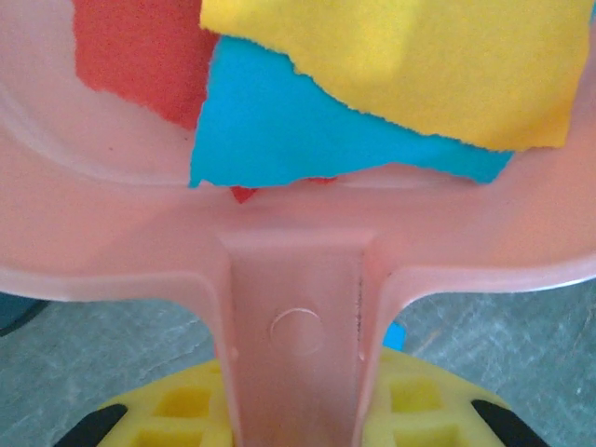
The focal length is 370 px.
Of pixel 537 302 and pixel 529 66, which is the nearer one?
pixel 529 66

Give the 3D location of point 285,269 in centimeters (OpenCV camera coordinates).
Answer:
(-0.1, 0.7, 6.0)

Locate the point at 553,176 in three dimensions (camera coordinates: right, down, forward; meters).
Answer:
(0.049, -0.009, 0.069)

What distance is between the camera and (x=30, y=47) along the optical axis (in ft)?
0.22

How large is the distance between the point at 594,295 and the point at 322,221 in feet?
1.38

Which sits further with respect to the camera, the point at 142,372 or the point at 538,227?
the point at 142,372

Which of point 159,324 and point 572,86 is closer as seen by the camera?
point 572,86

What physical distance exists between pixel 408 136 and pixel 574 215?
32mm

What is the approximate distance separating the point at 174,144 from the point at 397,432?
0.216ft

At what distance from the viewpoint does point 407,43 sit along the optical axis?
0.206 ft

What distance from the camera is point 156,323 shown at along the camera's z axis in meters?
0.34

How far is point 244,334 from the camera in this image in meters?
0.06

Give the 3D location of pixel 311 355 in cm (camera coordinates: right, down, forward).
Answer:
(0.3, 2.3, 6.5)

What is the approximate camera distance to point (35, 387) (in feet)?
1.08

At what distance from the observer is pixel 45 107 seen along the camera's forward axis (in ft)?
0.23

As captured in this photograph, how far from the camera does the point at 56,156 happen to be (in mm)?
72

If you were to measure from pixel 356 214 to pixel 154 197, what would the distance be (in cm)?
3.9

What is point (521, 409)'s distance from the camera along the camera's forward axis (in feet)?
1.15

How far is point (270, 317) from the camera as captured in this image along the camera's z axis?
0.06 m

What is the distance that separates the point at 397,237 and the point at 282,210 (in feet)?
0.07
